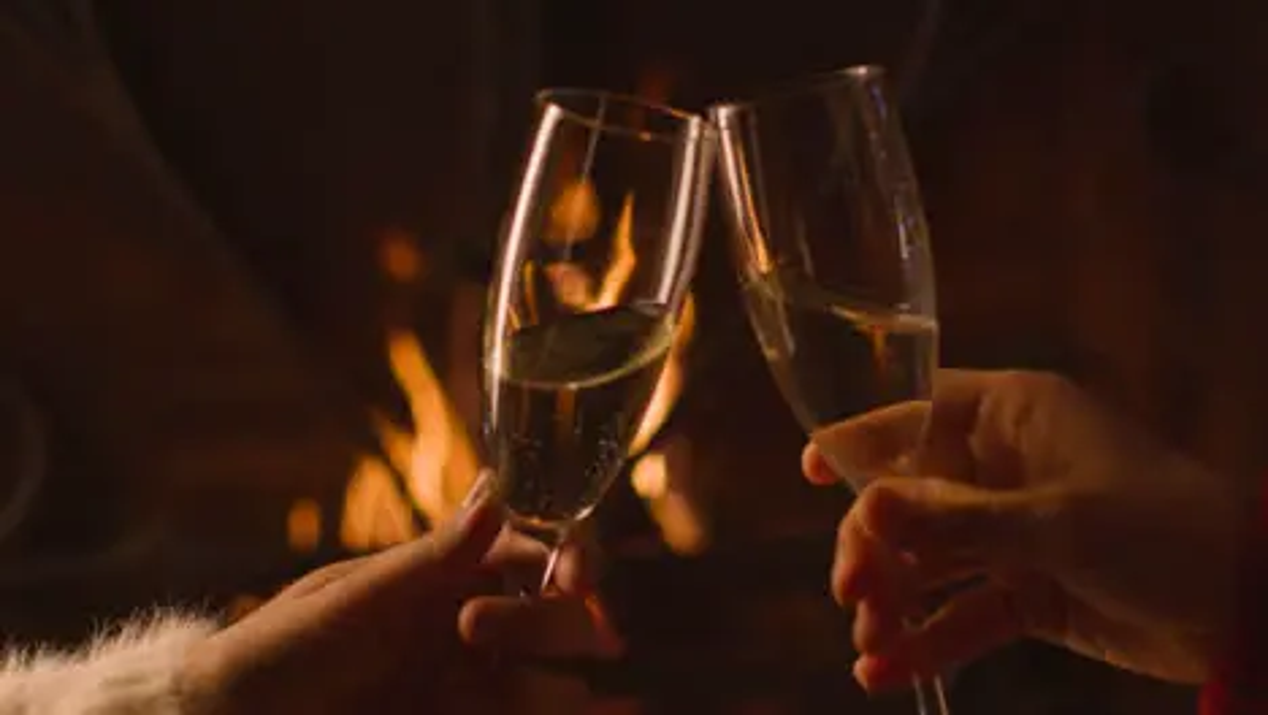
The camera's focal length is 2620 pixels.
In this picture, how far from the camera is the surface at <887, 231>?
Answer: Depth: 0.823 meters.
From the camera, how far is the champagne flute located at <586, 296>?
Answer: About 0.815 meters from the camera.
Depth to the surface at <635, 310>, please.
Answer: The depth is 0.821 meters.
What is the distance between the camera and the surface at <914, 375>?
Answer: Its depth is about 0.814 meters.
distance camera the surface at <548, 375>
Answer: It's roughly 0.811 meters from the lens.
